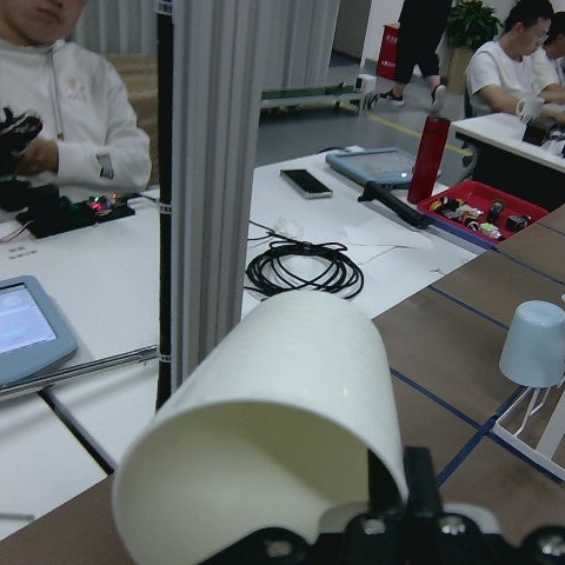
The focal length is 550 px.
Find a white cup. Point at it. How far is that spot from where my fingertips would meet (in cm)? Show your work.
Where the fingertips would meet: pixel (406, 480), depth: about 16.0 cm
White cup: pixel (258, 446), depth: about 18.6 cm
Forward = object depth - fingertip depth = 18.6 - 16.0 = 2.6 cm
Right of the fingertips: about -4.8 cm
Down from the fingertips: about -0.2 cm
Distance = sqrt(forward^2 + right^2 + down^2) = sqrt(2.6^2 + (-4.8)^2 + (-0.2)^2) = 5.5 cm
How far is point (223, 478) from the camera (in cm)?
17.6
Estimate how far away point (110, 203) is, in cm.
112.7
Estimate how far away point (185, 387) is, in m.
0.148
